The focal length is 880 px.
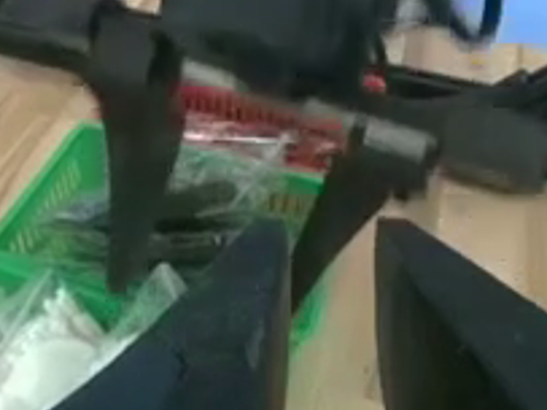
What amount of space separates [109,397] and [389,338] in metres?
0.041

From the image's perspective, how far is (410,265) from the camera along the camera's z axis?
9.0 cm

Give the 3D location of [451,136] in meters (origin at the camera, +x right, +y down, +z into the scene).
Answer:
(0.053, -0.021, 0.259)

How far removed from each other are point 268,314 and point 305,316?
0.303 meters

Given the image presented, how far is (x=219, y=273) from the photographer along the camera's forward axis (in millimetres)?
87

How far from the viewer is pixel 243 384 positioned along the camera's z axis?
66 mm

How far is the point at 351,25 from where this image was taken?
0.229m

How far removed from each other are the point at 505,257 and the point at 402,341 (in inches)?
17.29

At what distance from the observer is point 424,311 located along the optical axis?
8.3 cm

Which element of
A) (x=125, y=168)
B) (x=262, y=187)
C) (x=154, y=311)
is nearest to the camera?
(x=125, y=168)

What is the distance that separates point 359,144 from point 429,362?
0.598ft

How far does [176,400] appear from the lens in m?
0.063

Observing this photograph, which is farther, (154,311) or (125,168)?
(154,311)

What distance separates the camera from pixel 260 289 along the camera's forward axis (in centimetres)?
8.4

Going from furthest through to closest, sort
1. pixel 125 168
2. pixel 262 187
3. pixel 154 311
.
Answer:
pixel 262 187
pixel 154 311
pixel 125 168

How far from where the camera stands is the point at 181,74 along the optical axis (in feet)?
0.929

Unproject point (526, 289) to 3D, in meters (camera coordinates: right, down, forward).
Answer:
(0.140, 0.046, 0.494)

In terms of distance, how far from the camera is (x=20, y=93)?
0.585 metres

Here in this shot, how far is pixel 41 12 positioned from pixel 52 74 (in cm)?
34.3

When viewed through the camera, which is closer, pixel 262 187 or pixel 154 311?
pixel 154 311

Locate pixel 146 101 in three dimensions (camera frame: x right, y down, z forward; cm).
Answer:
(-4.0, -3.3, 27.2)

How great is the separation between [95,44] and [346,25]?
87 millimetres
